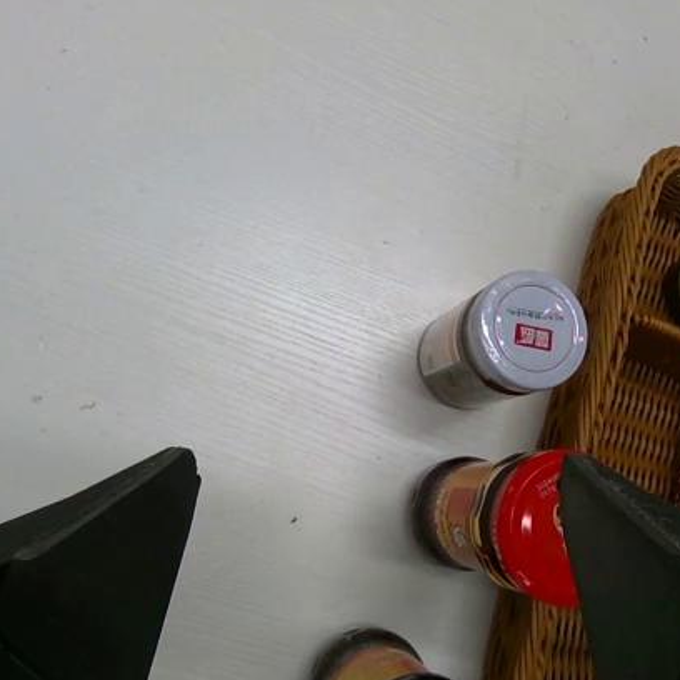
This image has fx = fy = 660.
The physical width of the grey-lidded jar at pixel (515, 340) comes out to 55 millimetres.
